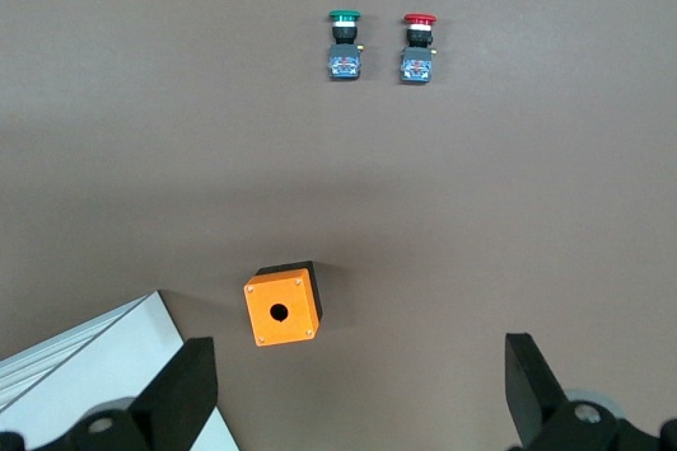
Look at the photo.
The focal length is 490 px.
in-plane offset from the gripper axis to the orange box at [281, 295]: 4.6in to the left and 5.6in down
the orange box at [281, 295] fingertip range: 17.6in
